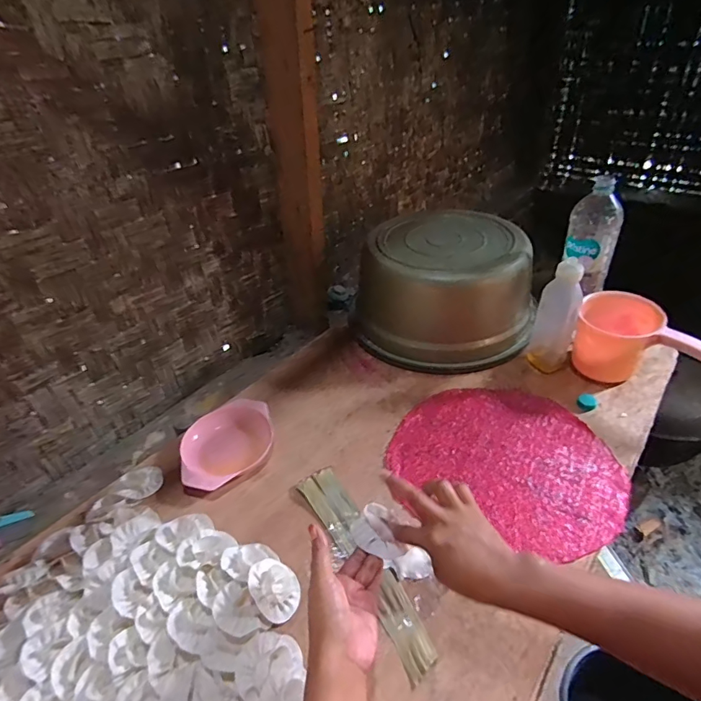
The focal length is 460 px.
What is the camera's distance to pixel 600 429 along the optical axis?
2.418ft

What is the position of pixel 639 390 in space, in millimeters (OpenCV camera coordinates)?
(525, 74, 804)

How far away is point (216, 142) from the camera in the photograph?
33.60 inches

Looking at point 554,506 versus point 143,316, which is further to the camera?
point 143,316

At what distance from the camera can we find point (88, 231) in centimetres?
75.2

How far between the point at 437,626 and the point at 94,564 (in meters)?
0.442

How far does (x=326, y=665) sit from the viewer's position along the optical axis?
37.0 centimetres

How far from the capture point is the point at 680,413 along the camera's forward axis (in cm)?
140.2

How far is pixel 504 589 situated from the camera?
41.1 cm

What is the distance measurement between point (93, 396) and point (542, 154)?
6.207 ft

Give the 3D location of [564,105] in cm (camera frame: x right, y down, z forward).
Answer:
(82.9, -94.3, 176.7)

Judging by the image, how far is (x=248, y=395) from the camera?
89.5 cm

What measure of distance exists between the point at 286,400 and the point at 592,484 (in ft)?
1.755

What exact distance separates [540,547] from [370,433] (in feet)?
1.033

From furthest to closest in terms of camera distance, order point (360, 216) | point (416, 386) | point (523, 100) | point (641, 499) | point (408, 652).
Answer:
point (523, 100), point (641, 499), point (360, 216), point (416, 386), point (408, 652)

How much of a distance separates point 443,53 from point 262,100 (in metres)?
0.628

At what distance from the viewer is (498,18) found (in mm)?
1402

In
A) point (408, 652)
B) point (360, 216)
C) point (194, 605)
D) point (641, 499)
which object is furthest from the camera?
point (641, 499)

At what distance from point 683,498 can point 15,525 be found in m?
2.034

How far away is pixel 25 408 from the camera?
0.774 m

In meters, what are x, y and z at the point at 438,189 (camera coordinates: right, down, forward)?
(0.285, -0.514, 1.475)

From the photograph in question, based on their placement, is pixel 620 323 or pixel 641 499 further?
pixel 641 499

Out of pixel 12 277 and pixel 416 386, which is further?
pixel 416 386
